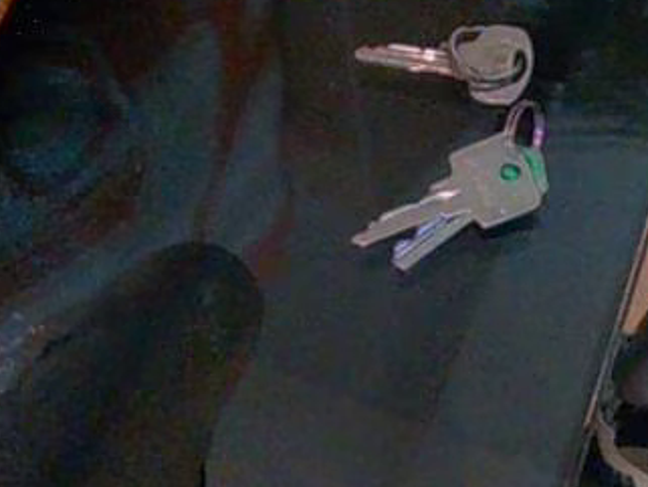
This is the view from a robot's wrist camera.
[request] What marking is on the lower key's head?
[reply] It has a round green dot.
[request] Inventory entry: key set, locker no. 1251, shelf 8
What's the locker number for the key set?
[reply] Locker no. 1251
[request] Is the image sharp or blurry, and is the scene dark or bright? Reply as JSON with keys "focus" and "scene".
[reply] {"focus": "blurry", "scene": "dark"}
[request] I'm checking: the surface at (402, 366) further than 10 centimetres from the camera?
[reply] yes
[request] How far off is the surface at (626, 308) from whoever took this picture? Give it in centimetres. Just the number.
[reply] 22.6
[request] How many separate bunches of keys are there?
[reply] Two bunches
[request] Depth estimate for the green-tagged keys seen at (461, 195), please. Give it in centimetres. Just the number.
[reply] 23.1
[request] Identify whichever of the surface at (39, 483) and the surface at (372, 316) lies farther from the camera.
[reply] surface at (372, 316)
